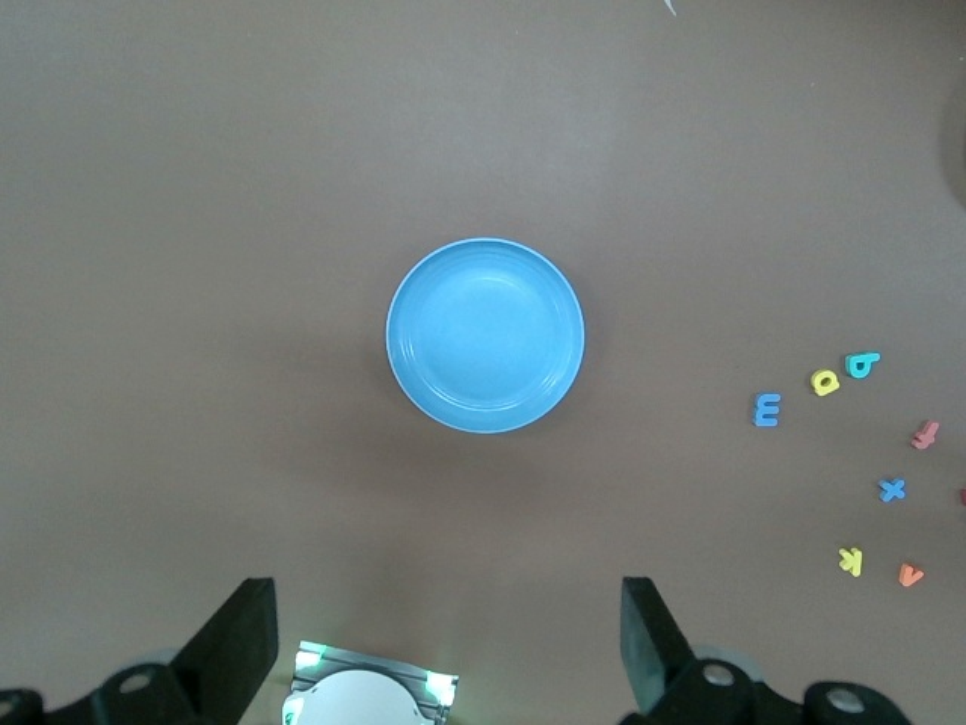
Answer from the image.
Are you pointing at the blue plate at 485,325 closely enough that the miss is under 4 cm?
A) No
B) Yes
A
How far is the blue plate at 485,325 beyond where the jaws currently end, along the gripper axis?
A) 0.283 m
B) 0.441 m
B
